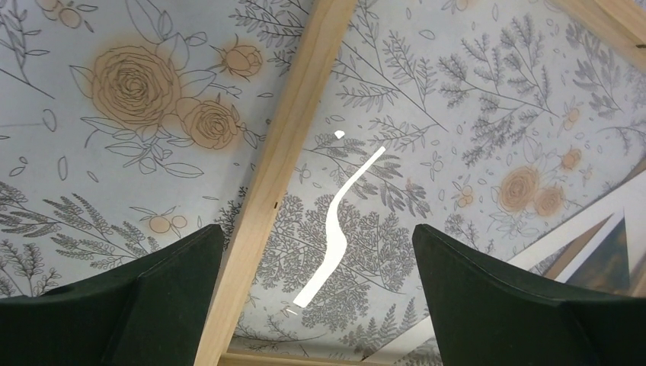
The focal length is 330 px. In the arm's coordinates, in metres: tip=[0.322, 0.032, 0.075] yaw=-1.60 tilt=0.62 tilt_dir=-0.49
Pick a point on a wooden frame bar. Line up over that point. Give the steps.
Wooden frame bar: pixel (254, 213)
Where the gripper would land: (290, 185)
Offset right in the picture: about -0.024 m
Offset up in the picture: about -0.012 m
Picture right, in the arm's axes = (cos(yaw), sin(yaw)) = (cos(-1.60), sin(-1.60)) = (-0.029, -1.000)
Picture up, in the arm's axes = (-sin(yaw), cos(yaw)) = (1.000, -0.029)
Move = offset right * picture right + offset up * picture up = -0.024 * (-0.029, -1.000) + (-0.012) * (1.000, -0.029) = (-0.011, 0.024) m
New position = tip + move = (0.322, 0.032) + (-0.011, 0.024) = (0.311, 0.056) m
Length of the move = sqrt((-0.011)^2 + 0.024^2) = 0.026 m
Lined up already (within 0.02 m)? 0.026 >= 0.02, so no
